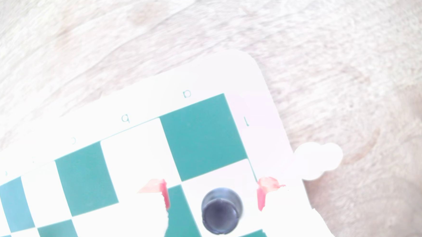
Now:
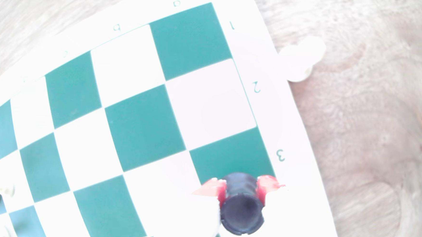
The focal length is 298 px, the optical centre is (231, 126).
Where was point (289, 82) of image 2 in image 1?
[304, 181]
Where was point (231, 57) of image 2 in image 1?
[246, 157]
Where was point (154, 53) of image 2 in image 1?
[167, 151]
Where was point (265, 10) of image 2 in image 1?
[280, 101]
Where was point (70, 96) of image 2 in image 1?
[84, 186]
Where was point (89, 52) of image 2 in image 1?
[98, 142]
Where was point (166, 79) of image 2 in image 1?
[182, 179]
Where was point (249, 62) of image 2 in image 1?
[264, 162]
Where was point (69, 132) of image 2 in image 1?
[88, 222]
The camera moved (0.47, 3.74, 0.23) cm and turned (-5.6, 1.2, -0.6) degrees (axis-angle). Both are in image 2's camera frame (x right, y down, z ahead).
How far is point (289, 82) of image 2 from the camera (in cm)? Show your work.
In image 1: (304, 181)
Lens distortion: small
Corrected for the turn = (304, 181) rotated by (5.6, -1.2, 0.6) degrees = (296, 152)
Shift in y = 152 - 82 = 70 px
Pixels from centre = 152 - 126 = 26 px
Depth = (focal length * move down - pixels from centre * move ahead) / shift = (298 * 3.74 - 26 * 0.23) / 70 = (1114.52 - 5.98) / 70 = 1108.54 / 70 = 15.8 cm
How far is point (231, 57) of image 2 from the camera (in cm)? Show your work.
In image 1: (246, 157)
Lens distortion: small
Corrected for the turn = (246, 157) rotated by (5.6, -1.2, 0.6) degrees = (240, 128)
Shift in y = 128 - 57 = 71 px
Pixels from centre = 128 - 126 = 2 px
Depth = (focal length * move down - pixels from centre * move ahead) / shift = (298 * 3.74 - 2 * 0.23) / 71 = (1114.52 - 0.46) / 71 = 1114.06 / 71 = 15.7 cm
